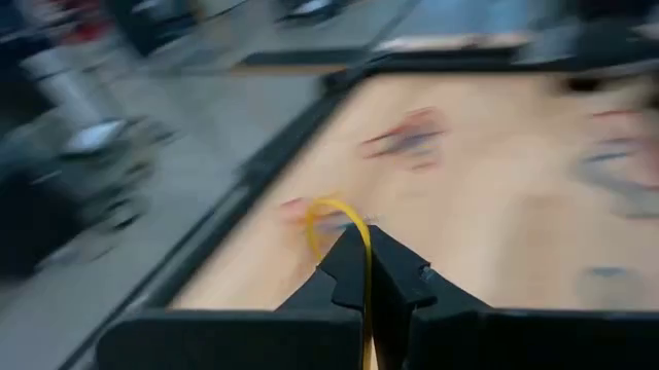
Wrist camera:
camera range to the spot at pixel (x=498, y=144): 436 millimeters
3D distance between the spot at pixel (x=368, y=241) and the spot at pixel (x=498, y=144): 409 millimeters
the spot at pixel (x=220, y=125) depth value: 2651 millimeters
